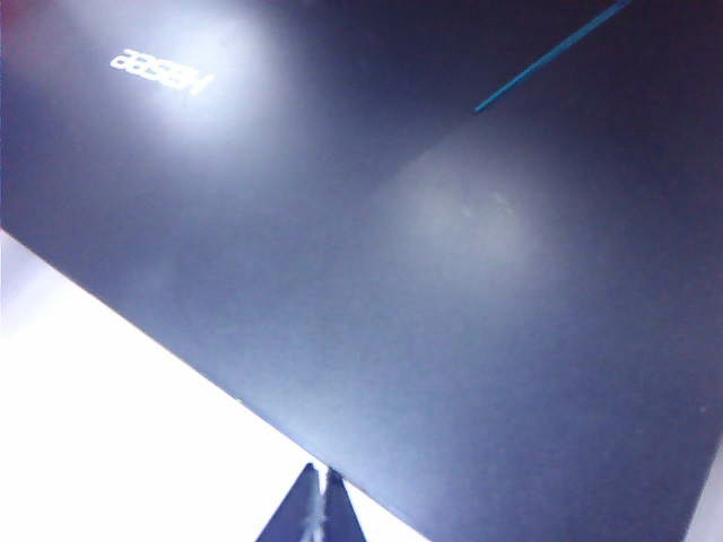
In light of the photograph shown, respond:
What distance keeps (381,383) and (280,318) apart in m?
0.031

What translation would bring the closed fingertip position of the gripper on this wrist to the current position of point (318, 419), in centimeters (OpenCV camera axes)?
(-0.2, -0.4, 1.8)

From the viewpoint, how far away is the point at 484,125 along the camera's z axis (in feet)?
0.510

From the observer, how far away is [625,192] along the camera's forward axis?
0.134m

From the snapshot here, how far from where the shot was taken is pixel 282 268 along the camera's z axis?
13.8cm

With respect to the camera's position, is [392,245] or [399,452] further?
[392,245]

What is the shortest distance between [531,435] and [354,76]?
13.1cm

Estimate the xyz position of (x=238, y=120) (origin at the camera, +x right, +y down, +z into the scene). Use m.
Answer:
(-0.044, -0.051, 0.176)

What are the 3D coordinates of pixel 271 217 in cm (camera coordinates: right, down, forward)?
(-2.8, -1.5, 14.9)

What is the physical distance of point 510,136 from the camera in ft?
0.497

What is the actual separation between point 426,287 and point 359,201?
3.5cm

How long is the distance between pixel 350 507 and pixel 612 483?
0.052 metres

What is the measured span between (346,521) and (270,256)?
7.9 centimetres

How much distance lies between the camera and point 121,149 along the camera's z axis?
18.0 centimetres

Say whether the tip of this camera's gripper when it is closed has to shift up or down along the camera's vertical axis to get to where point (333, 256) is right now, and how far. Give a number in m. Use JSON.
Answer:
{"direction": "up", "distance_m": 0.041}

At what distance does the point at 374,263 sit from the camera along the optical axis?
5.28 inches

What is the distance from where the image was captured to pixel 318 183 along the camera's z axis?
153 millimetres

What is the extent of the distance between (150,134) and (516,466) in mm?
158

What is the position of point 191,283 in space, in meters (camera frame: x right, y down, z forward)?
(-0.048, 0.004, 0.140)

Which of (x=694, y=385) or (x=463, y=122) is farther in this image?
(x=463, y=122)

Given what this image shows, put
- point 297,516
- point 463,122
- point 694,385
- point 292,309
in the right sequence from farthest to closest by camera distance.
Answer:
point 463,122 > point 292,309 > point 694,385 > point 297,516

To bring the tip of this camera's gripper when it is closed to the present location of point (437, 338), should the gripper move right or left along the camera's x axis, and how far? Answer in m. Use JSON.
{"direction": "right", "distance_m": 0.025}

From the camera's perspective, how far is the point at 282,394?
11.8 centimetres

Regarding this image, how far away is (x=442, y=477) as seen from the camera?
104 millimetres

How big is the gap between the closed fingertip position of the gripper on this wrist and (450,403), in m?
0.032

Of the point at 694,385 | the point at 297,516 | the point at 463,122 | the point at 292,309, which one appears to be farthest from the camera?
the point at 463,122
